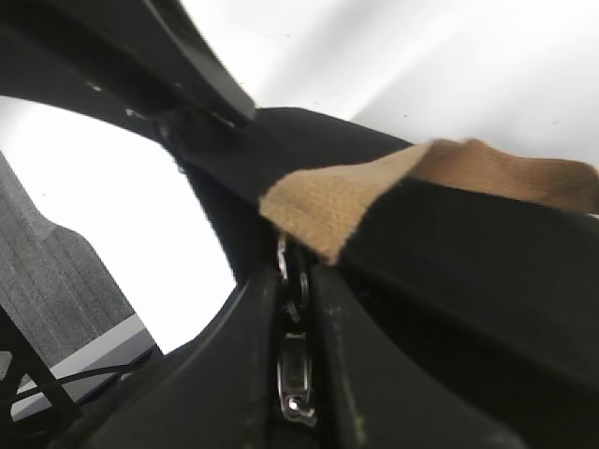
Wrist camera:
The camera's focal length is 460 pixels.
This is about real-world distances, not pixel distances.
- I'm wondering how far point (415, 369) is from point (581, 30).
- Estimated: 0.276 m.
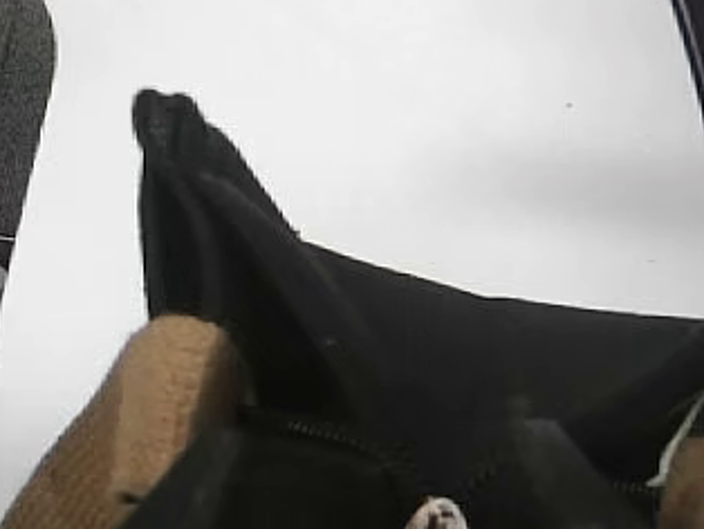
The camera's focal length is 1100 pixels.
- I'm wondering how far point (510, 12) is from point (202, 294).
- Estimated: 0.263 m.
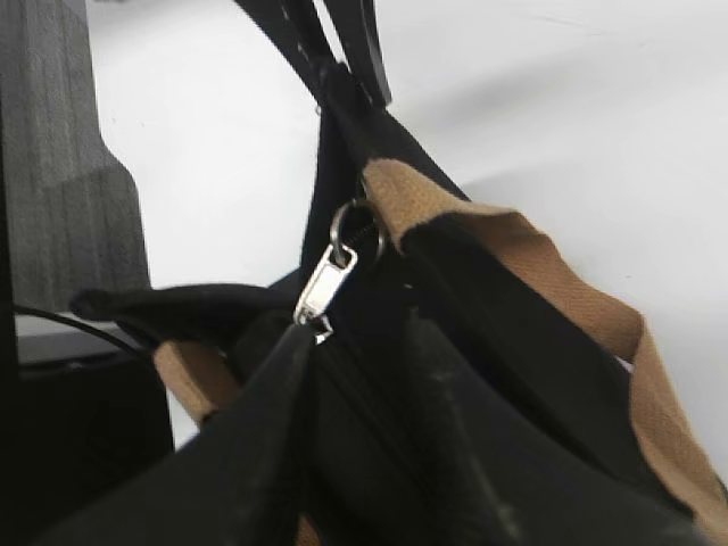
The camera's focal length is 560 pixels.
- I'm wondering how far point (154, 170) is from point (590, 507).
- Estimated: 0.441 m.
